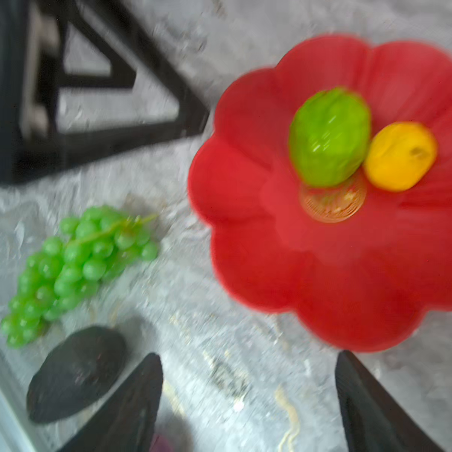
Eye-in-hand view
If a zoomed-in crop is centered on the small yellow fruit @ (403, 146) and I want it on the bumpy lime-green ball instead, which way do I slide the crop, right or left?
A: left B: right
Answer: A
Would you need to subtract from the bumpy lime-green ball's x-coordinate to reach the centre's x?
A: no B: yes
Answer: B
